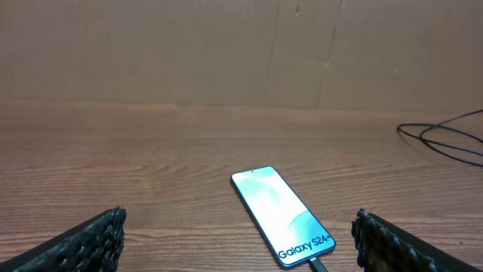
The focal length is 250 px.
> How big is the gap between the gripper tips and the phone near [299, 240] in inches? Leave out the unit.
8.4
